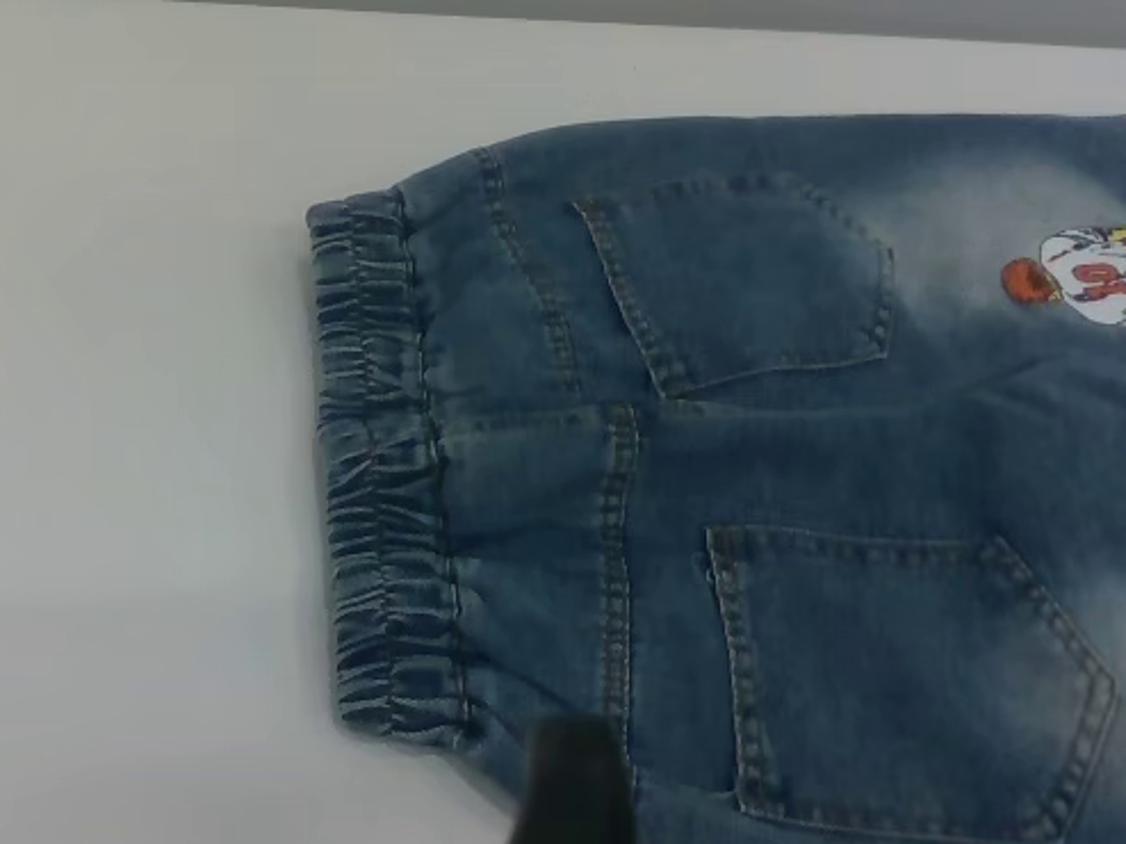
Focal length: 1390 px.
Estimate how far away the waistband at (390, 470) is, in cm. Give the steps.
Real span ≈ 4.2 cm
Edge pixels: (327, 477), (442, 465)
Apparent span = √((442 − 327)² + (477 − 465)²) = 116 px
Depth = focal length × real span ÷ apparent span = 1390 × 4.2 ÷ 116 = 50.3 cm
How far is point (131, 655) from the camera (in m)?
0.470
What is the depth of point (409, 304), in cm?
55.3
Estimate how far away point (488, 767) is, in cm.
45.2
